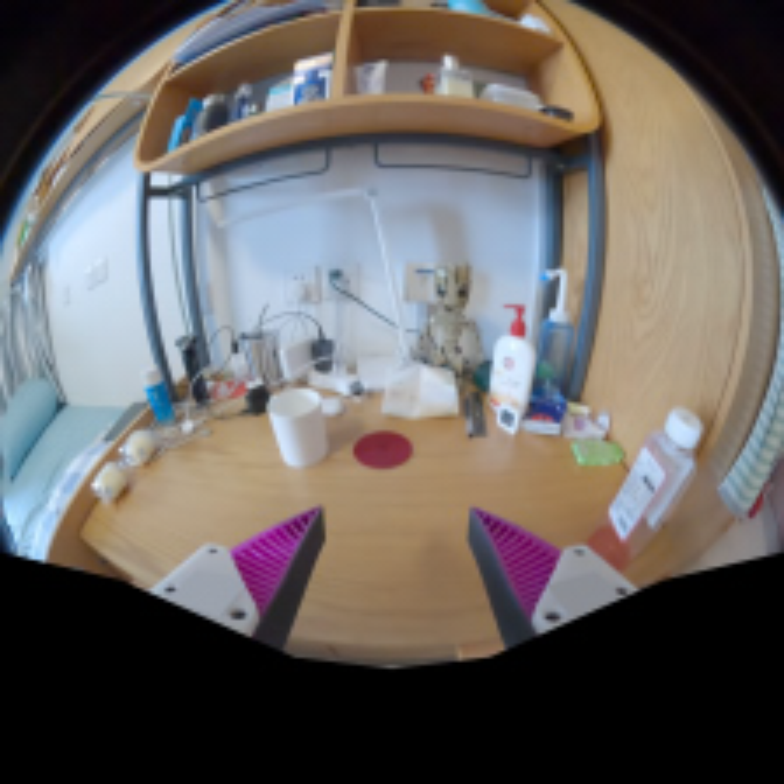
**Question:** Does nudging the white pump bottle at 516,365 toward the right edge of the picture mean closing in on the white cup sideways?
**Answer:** no

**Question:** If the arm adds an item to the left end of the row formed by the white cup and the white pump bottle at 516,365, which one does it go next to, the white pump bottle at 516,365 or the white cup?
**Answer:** the white cup

